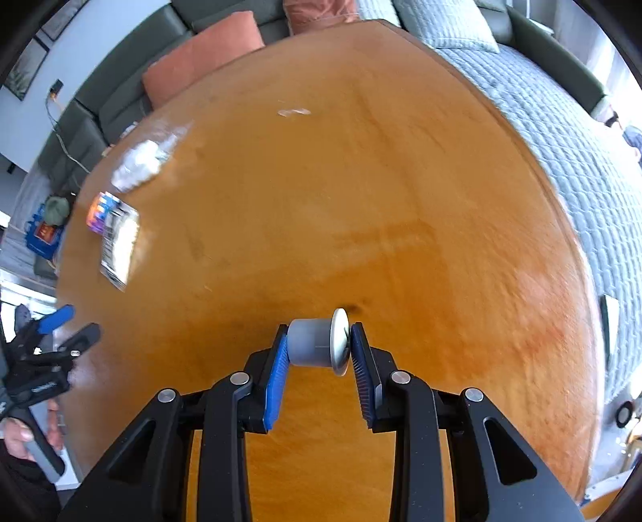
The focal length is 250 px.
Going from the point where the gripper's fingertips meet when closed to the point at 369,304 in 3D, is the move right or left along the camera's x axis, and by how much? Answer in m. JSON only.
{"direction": "right", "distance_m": 0.026}

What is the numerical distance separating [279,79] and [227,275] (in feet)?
0.761

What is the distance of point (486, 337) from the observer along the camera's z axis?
0.362 ft

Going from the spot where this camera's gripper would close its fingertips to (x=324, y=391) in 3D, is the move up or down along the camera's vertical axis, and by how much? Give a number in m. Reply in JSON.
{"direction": "down", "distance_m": 0.030}

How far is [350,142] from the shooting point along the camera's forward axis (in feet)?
0.541

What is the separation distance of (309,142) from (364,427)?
0.198 m

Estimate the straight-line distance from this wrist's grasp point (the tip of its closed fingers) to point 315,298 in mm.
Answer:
24

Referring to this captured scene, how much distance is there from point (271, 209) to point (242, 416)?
0.442ft

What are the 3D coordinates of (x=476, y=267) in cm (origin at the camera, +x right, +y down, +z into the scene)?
(8.9, -0.2, 12.2)

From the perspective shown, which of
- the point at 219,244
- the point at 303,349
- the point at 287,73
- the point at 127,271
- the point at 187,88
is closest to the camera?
the point at 303,349

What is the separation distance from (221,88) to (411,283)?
0.342m

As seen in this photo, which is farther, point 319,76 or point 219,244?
point 319,76

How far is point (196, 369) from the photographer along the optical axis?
0.147 metres

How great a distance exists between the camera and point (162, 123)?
274mm

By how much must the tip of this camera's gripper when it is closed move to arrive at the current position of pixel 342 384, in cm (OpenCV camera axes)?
(1.1, 2.6, -0.4)

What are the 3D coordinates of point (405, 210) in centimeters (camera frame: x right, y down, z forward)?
(5.2, -3.7, 14.1)

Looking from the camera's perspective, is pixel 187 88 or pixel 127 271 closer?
pixel 127 271

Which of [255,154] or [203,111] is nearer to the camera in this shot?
[255,154]

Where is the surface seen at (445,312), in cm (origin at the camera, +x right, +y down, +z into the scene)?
(6.8, 2.2, 12.0)

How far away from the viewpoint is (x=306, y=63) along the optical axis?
0.714ft

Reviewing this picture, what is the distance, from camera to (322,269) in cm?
14.4

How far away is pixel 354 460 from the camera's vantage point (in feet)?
0.361

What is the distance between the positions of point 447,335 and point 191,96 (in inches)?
17.34

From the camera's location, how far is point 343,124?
0.564 ft

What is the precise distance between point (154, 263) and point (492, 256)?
0.259m

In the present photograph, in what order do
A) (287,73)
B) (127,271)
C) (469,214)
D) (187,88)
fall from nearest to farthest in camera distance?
(469,214) → (127,271) → (287,73) → (187,88)

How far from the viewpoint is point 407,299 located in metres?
0.128
